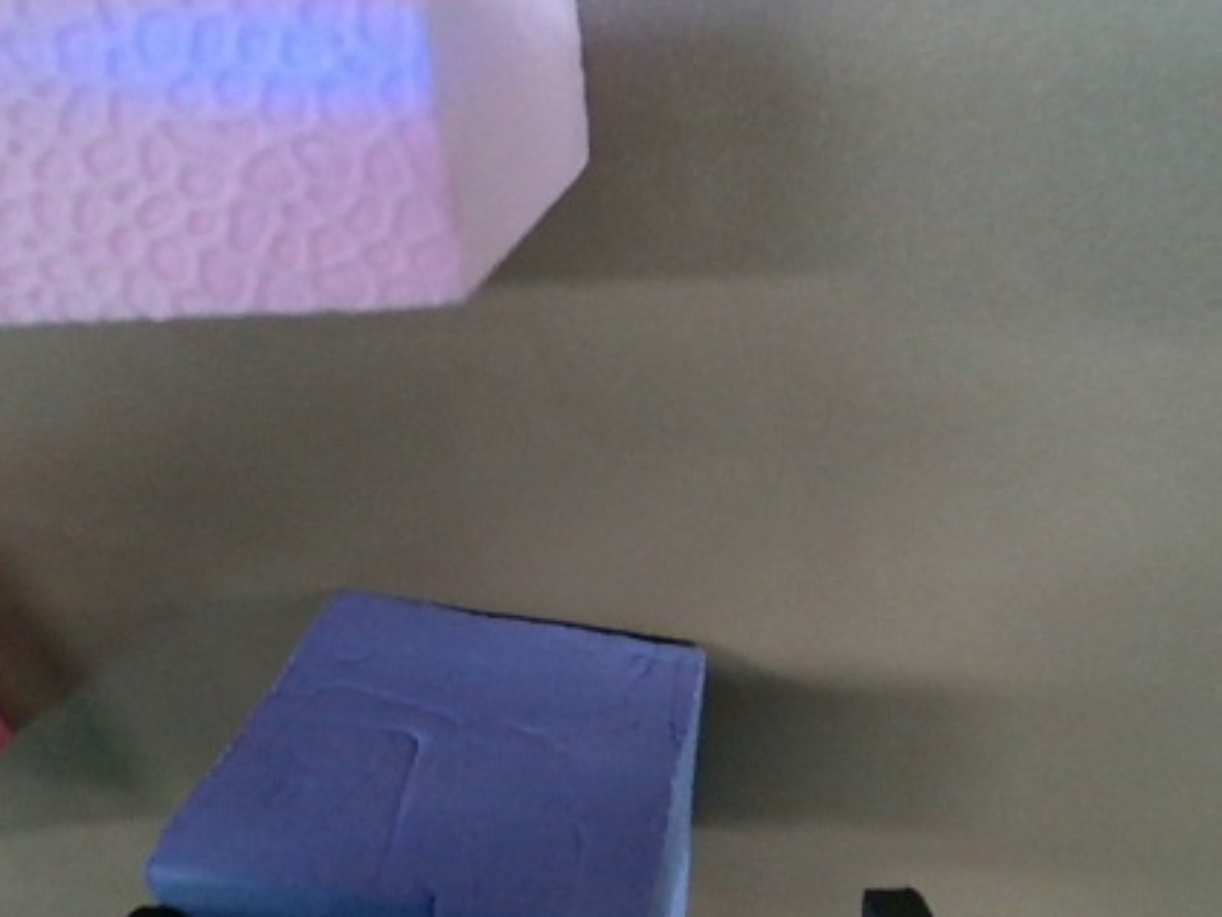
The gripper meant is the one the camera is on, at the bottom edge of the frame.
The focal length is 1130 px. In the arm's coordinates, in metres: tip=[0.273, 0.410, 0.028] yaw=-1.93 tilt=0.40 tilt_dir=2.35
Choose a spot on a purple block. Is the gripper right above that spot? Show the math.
Purple block: at (431, 863)
Going straight down, the gripper lands at: (533, 906)
Offset right in the picture ≈ -0.006 m
Offset up in the picture ≈ 0.028 m
Picture right, in the arm's axes = (cos(yaw), sin(yaw)) = (cos(-1.93), sin(-1.93)) = (-0.352, -0.936)
Picture up, in the arm's axes = (-sin(yaw), cos(yaw)) = (0.936, -0.352)
Move = offset right · picture right + offset up · picture up = -0.006 · (-0.352, -0.936) + 0.028 · (0.936, -0.352) = (0.028, -0.004) m
Target = tip + move = (0.273, 0.410) + (0.028, -0.004) = (0.301, 0.406) m
Distance to move = √(0.028² + (-0.004)²) = 0.028 m
Lined up (within 0.02 m)? 0.028 ≥ 0.02, so no
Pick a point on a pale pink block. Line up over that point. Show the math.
Pale pink block: at (94, 56)
Going straight down, the gripper lands at: (533, 906)
Offset right in the picture ≈ -0.022 m
Offset up in the picture ≈ 0.119 m
Picture right, in the arm's axes = (cos(yaw), sin(yaw)) = (cos(-1.93), sin(-1.93)) = (-0.352, -0.936)
Picture up, in the arm's axes = (-sin(yaw), cos(yaw)) = (0.936, -0.352)
Move = offset right · picture right + offset up · picture up = -0.022 · (-0.352, -0.936) + 0.119 · (0.936, -0.352) = (0.119, -0.021) m
Target = tip + move = (0.273, 0.410) + (0.119, -0.021) = (0.392, 0.389) m
Distance to move = √(0.119² + (-0.021)²) = 0.121 m
Lined up before the move (within 0.02 m)? 0.121 ≥ 0.02, so no
